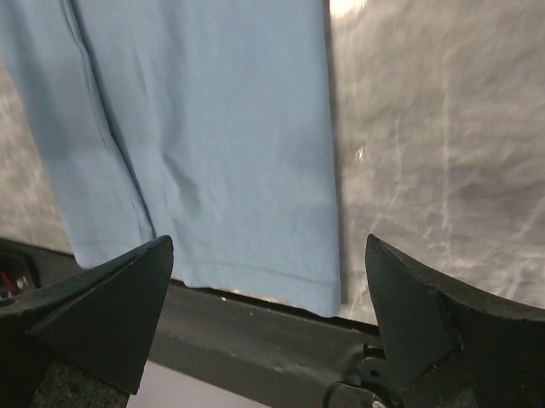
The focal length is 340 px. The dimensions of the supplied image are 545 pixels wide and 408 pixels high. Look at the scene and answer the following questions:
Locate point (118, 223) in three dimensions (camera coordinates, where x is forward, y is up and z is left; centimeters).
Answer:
(30.6, -2.0, 14.7)

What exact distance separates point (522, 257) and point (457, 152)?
0.212 ft

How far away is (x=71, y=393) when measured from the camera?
7.9 cm

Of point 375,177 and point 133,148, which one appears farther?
point 133,148

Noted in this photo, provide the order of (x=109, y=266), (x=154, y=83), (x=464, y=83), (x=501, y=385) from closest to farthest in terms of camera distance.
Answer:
(x=501, y=385)
(x=109, y=266)
(x=464, y=83)
(x=154, y=83)

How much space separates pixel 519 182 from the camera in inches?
6.20

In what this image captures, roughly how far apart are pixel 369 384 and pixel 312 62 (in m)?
0.224

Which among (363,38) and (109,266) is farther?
(363,38)

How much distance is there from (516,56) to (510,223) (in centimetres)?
7.8

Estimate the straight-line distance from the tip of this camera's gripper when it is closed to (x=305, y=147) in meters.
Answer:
0.074

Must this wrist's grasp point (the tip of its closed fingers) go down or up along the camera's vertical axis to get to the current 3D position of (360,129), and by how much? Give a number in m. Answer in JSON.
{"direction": "up", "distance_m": 0.058}

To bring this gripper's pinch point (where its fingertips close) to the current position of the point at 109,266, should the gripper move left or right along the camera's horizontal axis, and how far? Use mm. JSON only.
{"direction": "left", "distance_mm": 48}

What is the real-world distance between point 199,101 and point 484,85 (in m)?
0.160

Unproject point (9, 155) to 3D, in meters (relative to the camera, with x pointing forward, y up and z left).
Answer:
(0.347, 0.049, 0.282)

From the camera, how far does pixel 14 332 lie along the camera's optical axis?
0.062 m

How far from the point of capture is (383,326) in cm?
12.2

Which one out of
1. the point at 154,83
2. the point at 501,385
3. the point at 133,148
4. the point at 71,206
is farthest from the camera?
the point at 71,206

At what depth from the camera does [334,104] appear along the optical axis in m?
0.181

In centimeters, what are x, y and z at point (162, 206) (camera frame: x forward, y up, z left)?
(27.5, -0.4, 9.6)

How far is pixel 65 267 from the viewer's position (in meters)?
0.385

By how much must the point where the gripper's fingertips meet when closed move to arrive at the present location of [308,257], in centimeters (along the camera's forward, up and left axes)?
(7.3, -1.9, -2.5)

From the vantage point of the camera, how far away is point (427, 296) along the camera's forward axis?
0.279ft

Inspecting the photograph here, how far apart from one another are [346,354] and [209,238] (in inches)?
5.28

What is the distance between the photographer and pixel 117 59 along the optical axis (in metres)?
0.235

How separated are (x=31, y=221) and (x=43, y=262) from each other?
0.056m

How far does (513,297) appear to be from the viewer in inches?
7.06

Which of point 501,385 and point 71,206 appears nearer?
point 501,385
